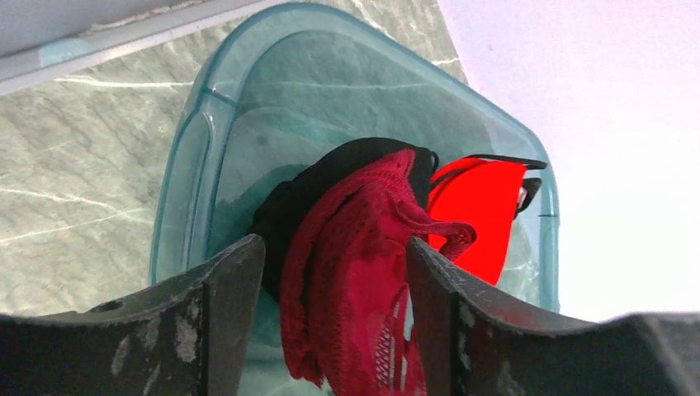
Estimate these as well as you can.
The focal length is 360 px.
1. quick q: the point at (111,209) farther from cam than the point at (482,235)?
no
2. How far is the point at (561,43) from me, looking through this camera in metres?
0.36m
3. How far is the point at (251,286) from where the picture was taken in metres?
0.13m
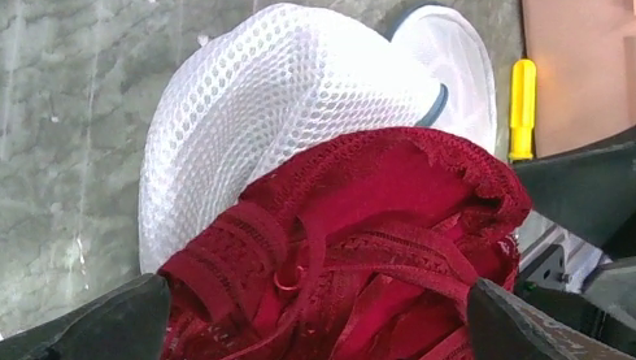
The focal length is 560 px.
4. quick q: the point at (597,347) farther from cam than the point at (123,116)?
no
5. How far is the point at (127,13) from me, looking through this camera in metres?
0.23m
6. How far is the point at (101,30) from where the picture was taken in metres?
0.22m
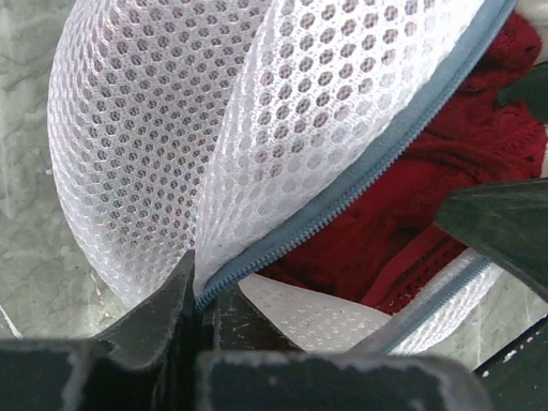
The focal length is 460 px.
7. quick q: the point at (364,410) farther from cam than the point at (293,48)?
no
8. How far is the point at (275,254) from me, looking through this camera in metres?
0.10m
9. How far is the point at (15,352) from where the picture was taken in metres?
0.03m
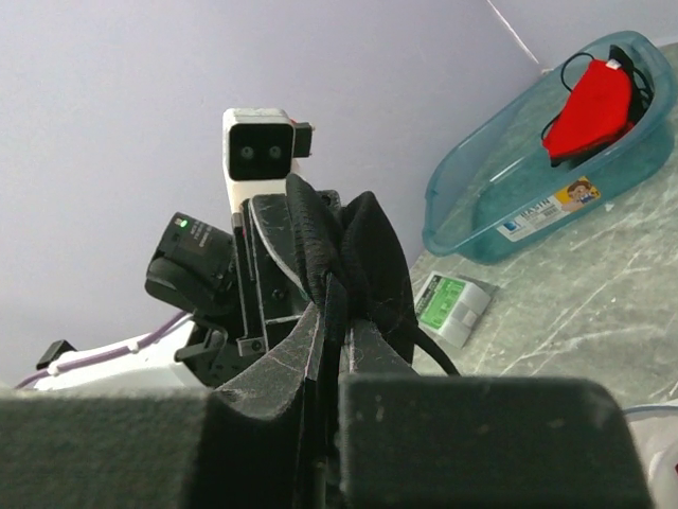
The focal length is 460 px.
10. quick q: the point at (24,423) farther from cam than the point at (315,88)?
no
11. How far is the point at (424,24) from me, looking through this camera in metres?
0.79m
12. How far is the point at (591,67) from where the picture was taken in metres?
0.61m
